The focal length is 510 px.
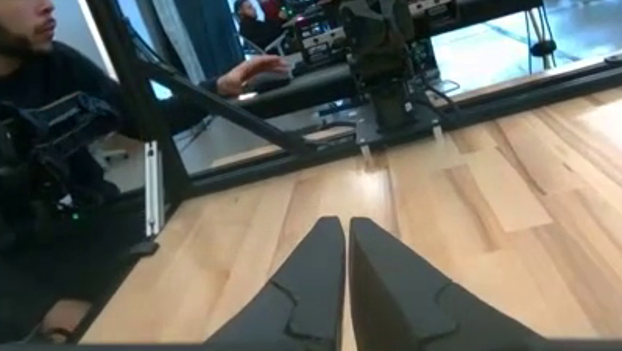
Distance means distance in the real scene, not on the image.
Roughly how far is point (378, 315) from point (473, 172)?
537 mm

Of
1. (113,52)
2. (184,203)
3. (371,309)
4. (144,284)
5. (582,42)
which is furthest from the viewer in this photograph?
(582,42)

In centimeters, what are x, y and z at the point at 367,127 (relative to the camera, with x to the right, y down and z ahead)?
(8.7, -7.6, 79.3)

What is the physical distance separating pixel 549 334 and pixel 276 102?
847 mm

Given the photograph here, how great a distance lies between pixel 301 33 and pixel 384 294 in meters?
0.56

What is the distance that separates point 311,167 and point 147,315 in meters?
0.34

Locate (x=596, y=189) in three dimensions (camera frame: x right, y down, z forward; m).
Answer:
(0.267, 0.013, 0.479)

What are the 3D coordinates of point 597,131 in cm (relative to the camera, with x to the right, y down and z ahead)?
(33.2, -5.1, 58.9)

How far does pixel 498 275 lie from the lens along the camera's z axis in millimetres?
409

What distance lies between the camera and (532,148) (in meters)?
0.60

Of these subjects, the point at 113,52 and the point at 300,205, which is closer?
the point at 300,205

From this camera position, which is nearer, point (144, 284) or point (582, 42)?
point (144, 284)

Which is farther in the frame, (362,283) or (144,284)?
(144,284)

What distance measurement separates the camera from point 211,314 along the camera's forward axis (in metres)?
0.48

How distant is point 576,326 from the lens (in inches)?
13.32

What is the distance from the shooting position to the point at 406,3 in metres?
0.55

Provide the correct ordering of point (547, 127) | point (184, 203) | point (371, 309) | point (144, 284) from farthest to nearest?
point (184, 203), point (547, 127), point (144, 284), point (371, 309)

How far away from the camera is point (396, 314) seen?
2.82 inches

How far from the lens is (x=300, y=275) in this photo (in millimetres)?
77

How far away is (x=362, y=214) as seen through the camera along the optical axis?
1.895 feet

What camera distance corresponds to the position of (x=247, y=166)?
83.3 cm

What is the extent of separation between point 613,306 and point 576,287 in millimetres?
30
